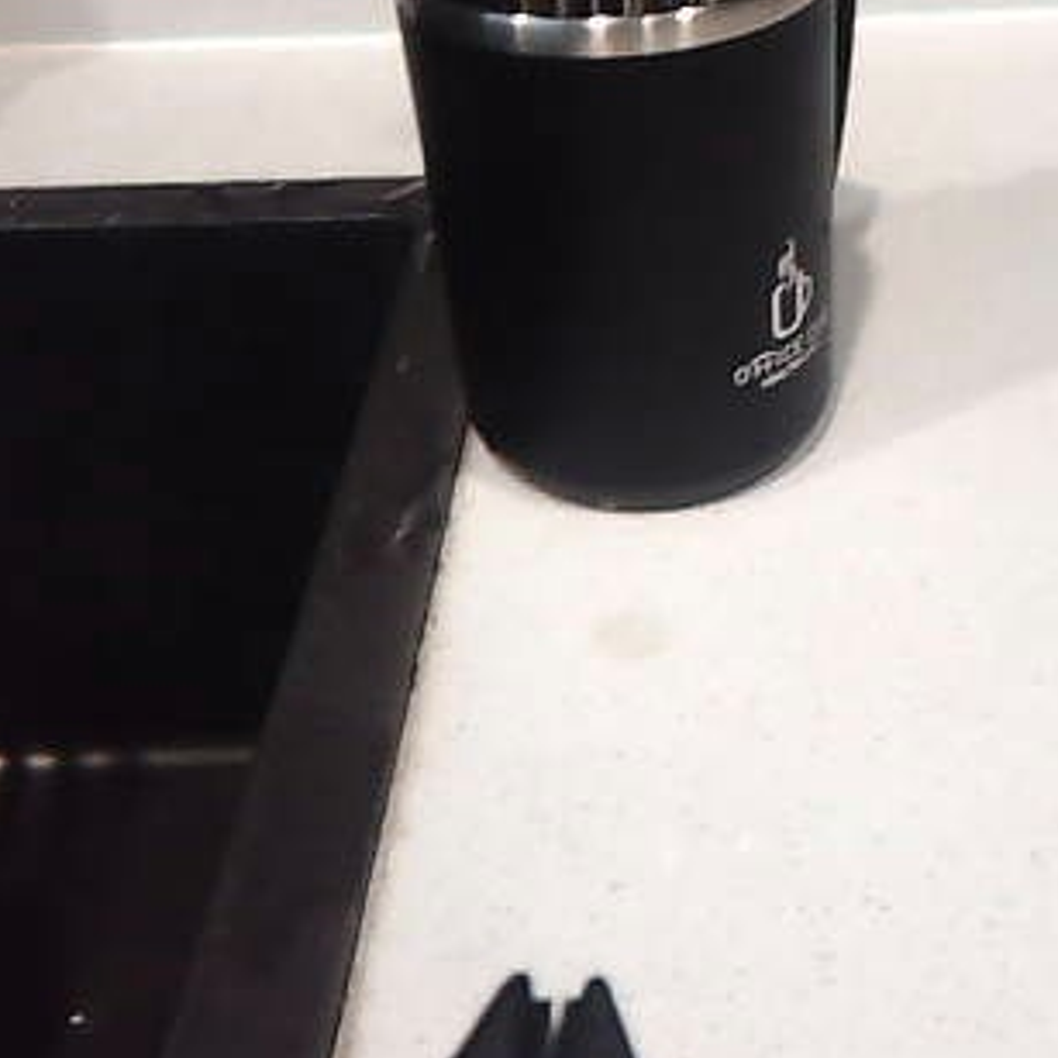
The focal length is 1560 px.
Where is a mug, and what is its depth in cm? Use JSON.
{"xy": [625, 39], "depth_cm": 26.1}
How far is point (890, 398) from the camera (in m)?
0.360
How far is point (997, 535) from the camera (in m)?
0.321
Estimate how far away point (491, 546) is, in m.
0.324
